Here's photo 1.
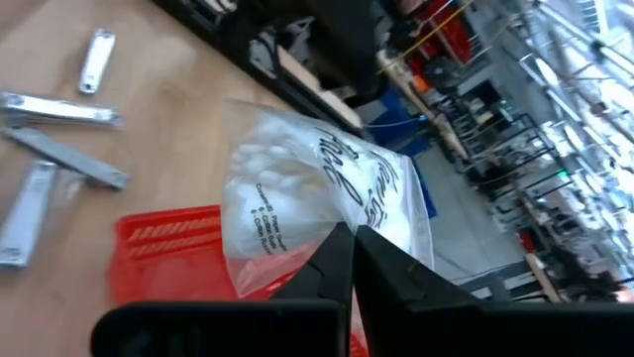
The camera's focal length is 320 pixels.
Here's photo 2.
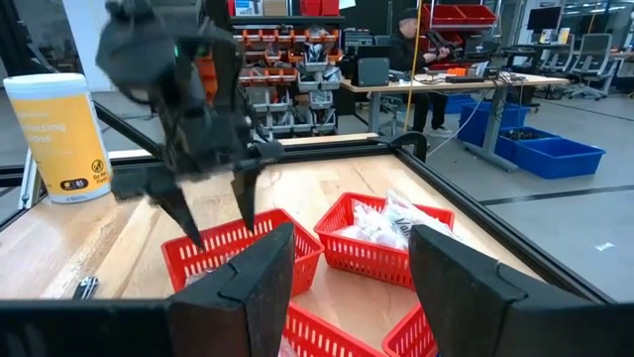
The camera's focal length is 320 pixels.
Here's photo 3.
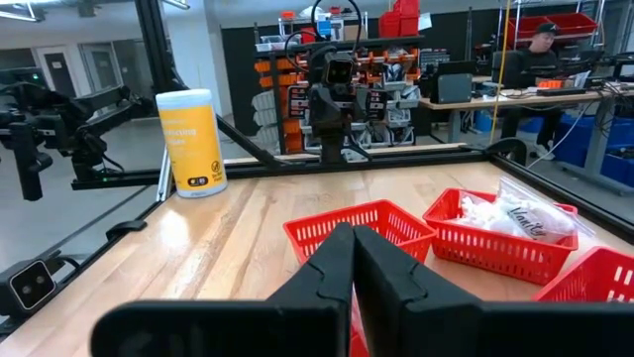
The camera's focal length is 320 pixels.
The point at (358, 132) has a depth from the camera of 7.4 feet.
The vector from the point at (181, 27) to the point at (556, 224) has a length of 17.0 feet.
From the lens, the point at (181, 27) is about 14.8 feet away.
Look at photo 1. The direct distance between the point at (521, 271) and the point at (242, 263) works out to 8.7 feet.
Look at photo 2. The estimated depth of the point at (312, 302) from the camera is 1.1 feet.
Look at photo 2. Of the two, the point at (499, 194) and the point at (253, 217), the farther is the point at (499, 194).
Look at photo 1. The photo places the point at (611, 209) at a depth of 13.7 feet.
